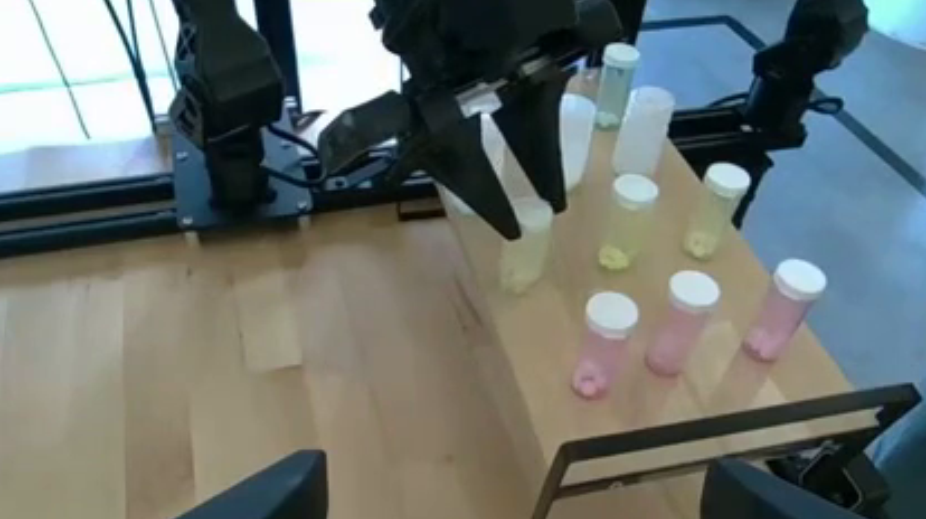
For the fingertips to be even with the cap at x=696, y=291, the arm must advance 28 centimetres.
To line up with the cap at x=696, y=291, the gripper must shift right.
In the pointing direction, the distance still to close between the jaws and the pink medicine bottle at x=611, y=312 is 26 centimetres.
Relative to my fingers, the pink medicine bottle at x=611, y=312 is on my right.
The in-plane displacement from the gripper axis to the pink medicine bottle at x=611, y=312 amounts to 7 centimetres to the right and 5 centimetres down.
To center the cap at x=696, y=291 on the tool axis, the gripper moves 12 centimetres to the right and 4 centimetres down.
